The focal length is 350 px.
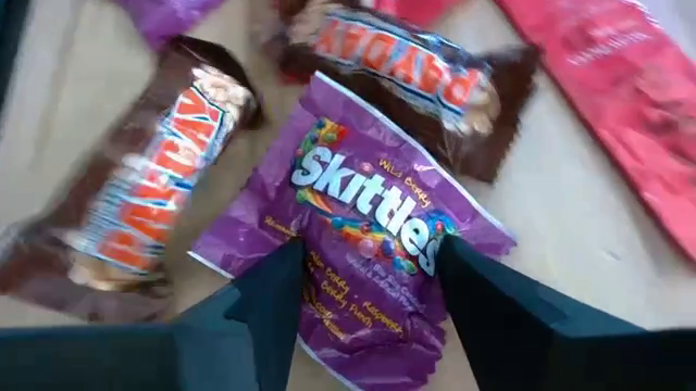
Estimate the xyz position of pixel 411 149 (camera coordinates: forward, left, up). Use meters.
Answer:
(0.091, -0.017, 0.012)

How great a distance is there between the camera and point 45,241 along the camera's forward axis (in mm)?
75

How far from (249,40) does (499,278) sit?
0.104 metres

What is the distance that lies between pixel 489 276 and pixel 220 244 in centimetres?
6.7

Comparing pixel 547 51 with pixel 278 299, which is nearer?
pixel 278 299

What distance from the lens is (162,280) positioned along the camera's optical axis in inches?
3.73

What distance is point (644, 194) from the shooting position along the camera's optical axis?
9.8 cm

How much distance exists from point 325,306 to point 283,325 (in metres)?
0.012

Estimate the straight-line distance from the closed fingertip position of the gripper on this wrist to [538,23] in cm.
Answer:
9.2

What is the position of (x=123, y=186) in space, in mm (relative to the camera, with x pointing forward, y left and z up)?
(77, 49, 2)

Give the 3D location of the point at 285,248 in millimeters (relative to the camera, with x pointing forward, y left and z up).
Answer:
(96, 16, -14)

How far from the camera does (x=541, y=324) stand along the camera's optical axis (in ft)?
0.200

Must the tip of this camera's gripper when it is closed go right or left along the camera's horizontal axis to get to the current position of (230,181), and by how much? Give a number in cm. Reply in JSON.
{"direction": "left", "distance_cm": 4.5}

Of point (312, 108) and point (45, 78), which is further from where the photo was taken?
point (45, 78)

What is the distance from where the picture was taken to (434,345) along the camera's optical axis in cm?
8.8

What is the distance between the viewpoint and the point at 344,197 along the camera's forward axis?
0.089 meters

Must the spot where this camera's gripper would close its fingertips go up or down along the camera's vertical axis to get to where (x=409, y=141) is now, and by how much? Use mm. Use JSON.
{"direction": "up", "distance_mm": 32}

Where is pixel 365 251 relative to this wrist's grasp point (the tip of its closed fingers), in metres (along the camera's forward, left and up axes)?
(-0.022, 0.006, 0.005)

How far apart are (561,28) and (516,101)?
0.039 m

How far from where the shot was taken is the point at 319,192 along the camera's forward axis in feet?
0.297

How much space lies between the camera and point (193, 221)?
0.101 metres

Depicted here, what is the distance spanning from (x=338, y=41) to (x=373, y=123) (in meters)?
0.026

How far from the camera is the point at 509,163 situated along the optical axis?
0.337 feet

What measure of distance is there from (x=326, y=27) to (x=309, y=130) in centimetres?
3.0
